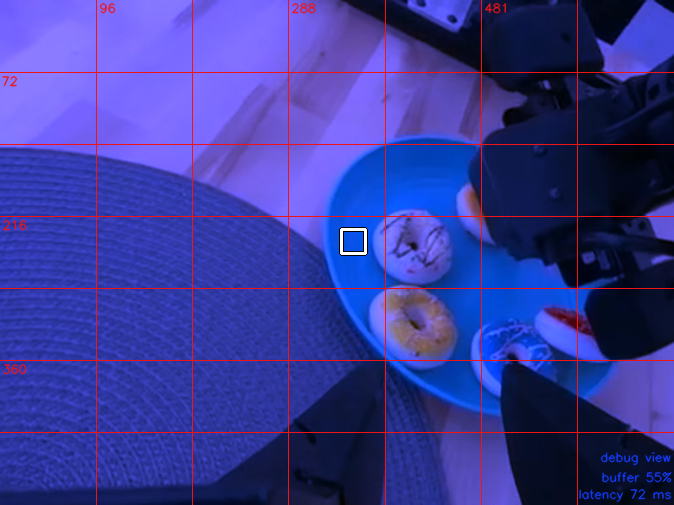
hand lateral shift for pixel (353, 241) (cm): left by 4.0
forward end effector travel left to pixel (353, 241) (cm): 20.3
